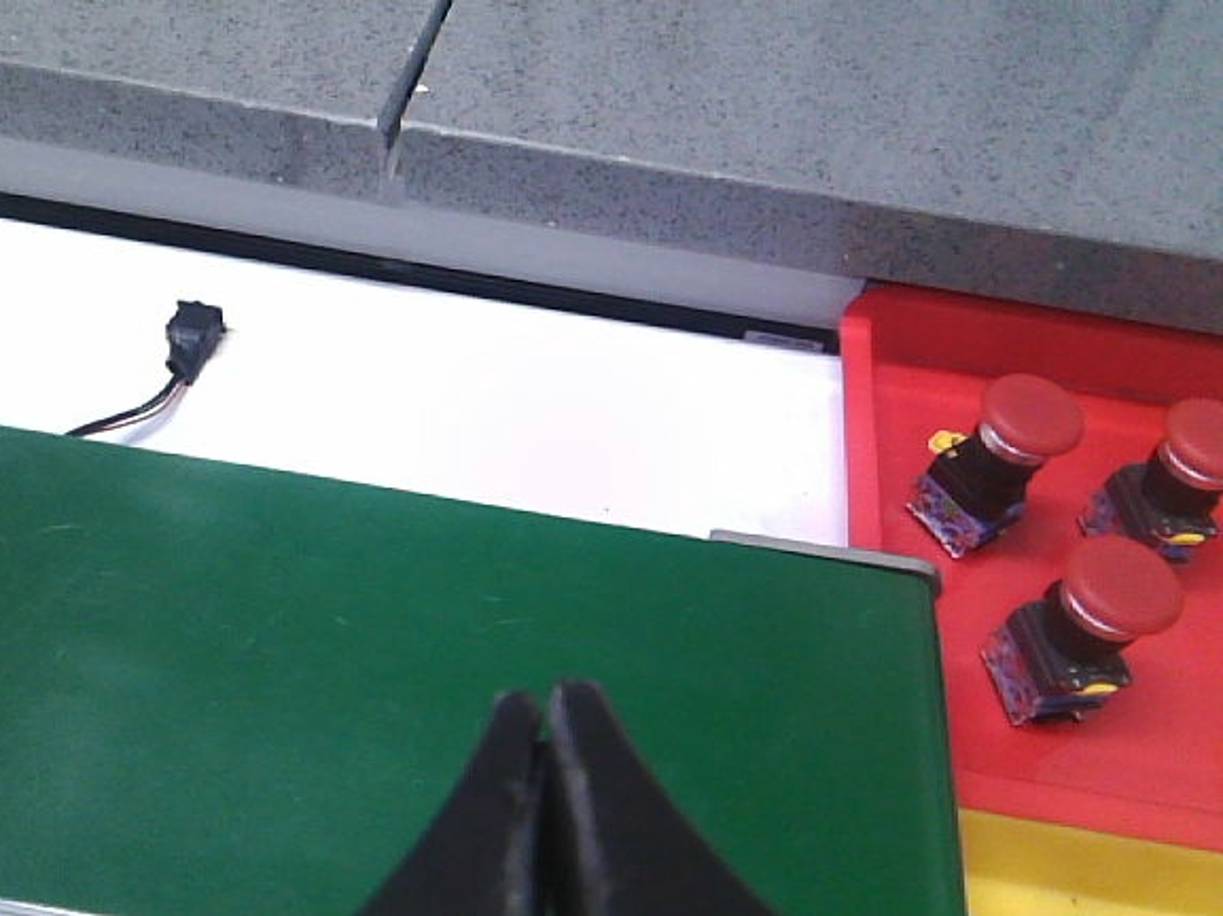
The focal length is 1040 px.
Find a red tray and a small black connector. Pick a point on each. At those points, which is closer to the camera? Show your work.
Red tray: pixel (1135, 772), depth ≈ 38.5 cm
Small black connector: pixel (198, 323), depth ≈ 47.7 cm
Depths: 38.5 < 47.7
Closer: red tray
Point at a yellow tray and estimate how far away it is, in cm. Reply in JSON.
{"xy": [1056, 891], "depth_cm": 35.6}
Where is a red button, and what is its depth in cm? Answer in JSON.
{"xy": [1033, 414], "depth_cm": 38.7}
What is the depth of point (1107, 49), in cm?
53.0
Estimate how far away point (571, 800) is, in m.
0.09
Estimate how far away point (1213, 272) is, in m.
0.43
